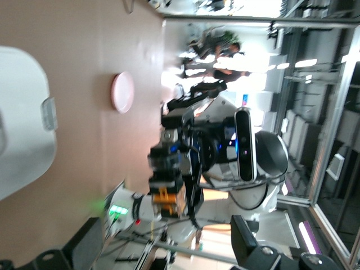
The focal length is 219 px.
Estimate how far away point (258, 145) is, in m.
0.398
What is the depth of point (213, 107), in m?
0.369
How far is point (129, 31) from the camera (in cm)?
104.6
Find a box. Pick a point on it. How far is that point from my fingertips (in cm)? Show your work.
Where the fingertips would meet: pixel (168, 220), depth ≈ 16.4 cm
Box: pixel (22, 141), depth ≈ 39.5 cm
Ahead = object depth - fingertip depth = 39.5 - 16.4 = 23.1 cm
Right of the fingertips ≈ -28.1 cm
Down from the fingertips ≈ -5.5 cm
Distance = √(ahead² + right² + down²) = √(23.1² + (-28.1)² + (-5.5)²) = 36.8 cm
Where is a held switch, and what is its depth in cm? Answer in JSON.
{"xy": [167, 198], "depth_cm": 25.0}
